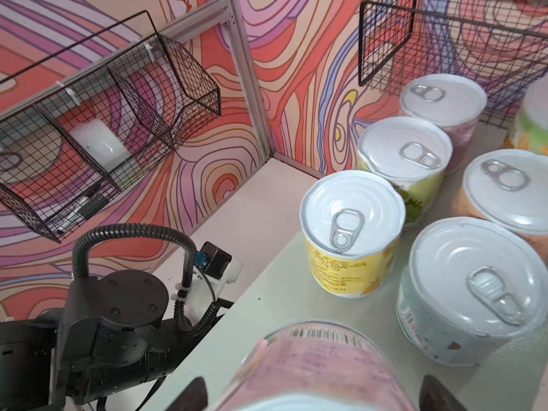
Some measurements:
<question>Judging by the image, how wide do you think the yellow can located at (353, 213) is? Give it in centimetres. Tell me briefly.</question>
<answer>About 7.0 cm, judging by the image.</answer>
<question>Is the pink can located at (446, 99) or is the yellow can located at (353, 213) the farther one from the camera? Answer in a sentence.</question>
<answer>The pink can is further.</answer>
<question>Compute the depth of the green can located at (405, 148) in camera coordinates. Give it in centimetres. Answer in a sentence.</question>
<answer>It's about 22.8 cm away.</answer>
